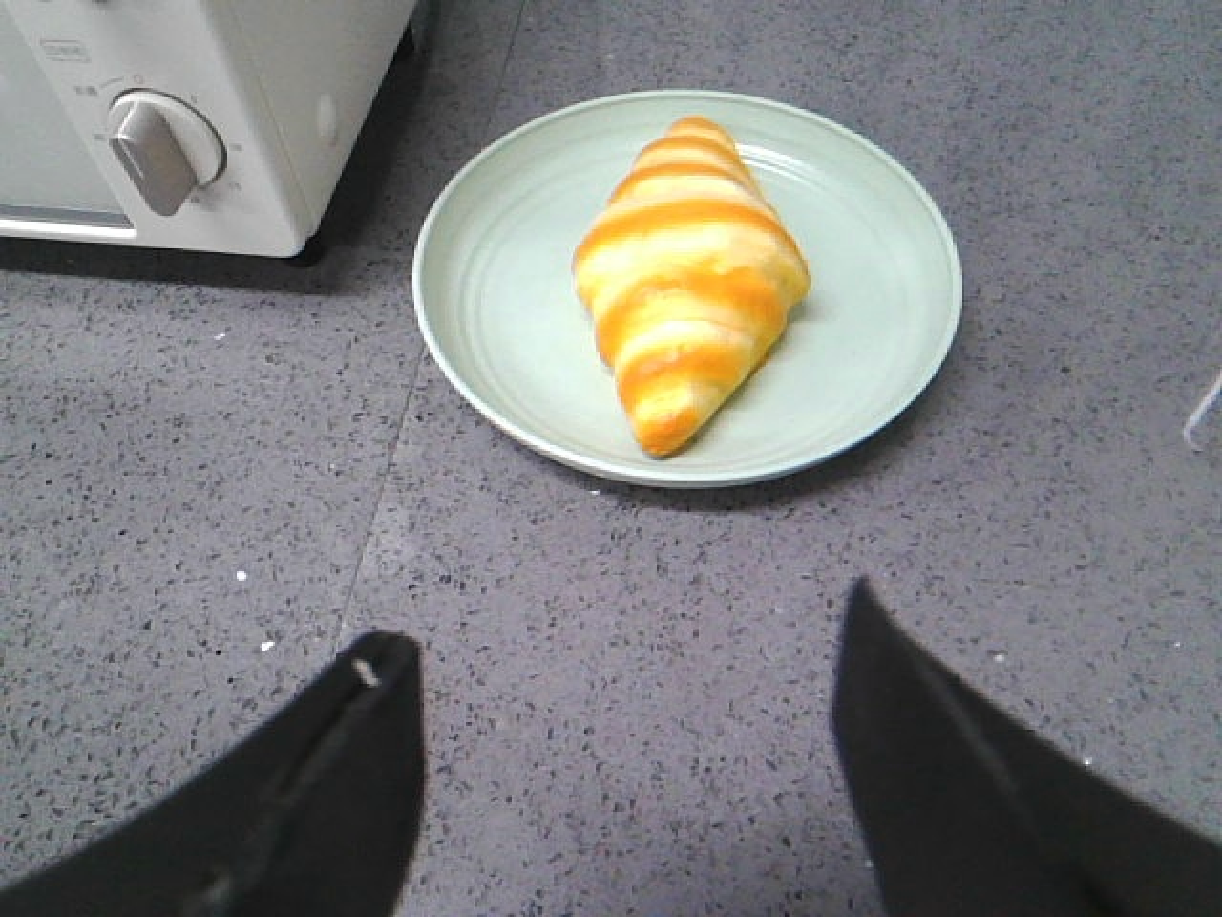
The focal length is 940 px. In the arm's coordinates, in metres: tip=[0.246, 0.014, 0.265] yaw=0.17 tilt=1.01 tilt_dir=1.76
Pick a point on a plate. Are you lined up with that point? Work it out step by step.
Plate: at (499, 308)
Going straight down, the gripper lands: below the picture
Gap right in the picture ~ -0.050 m
Gap up in the picture ~ 0.212 m
Picture right, in the arm's axes = (cos(yaw), sin(yaw)) = (cos(0.17), sin(0.17)) = (0.986, 0.169)
Picture up, in the arm's axes = (-sin(yaw), cos(yaw)) = (-0.169, 0.986)
Move = gap right * picture right + gap up * picture up = -0.050 * (0.986, 0.169) + 0.212 * (-0.169, 0.986) = (-0.085, 0.201) m
Goal = tip + move = (0.246, 0.014) + (-0.085, 0.201) = (0.161, 0.215) m
Length of the move = sqrt((-0.085)**2 + 0.201**2) = 0.218 m
Lined up (within 0.02 m)? 0.218 >= 0.02, so no
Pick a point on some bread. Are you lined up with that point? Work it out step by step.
Bread: at (686, 277)
Going straight down, the gripper lands: below the picture
Gap right in the picture ~ 0.020 m
Gap up in the picture ~ 0.185 m
Picture right, in the arm's axes = (cos(yaw), sin(yaw)) = (cos(0.17), sin(0.17)) = (0.986, 0.169)
Picture up, in the arm's axes = (-sin(yaw), cos(yaw)) = (-0.169, 0.986)
Move = gap right * picture right + gap up * picture up = 0.020 * (0.986, 0.169) + 0.185 * (-0.169, 0.986) = (-0.012, 0.186) m
Goal = tip + move = (0.246, 0.014) + (-0.012, 0.186) = (0.234, 0.200) m
Length of the move = sqrt((-0.012)**2 + 0.186**2) = 0.186 m
Lined up (within 0.02 m)? 0.186 >= 0.02, so no
